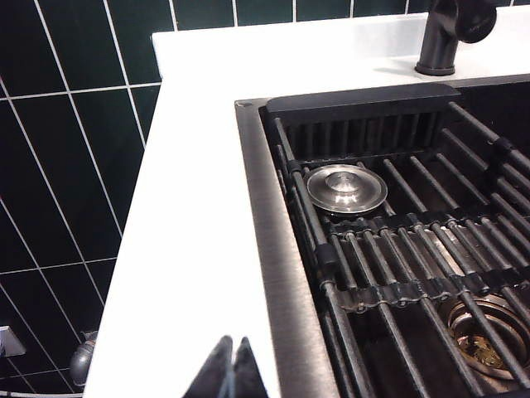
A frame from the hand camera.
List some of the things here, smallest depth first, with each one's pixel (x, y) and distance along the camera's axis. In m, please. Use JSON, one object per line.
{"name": "black kitchen sink", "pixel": [407, 207], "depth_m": 0.396}
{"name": "black faucet", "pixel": [449, 22], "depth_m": 0.408}

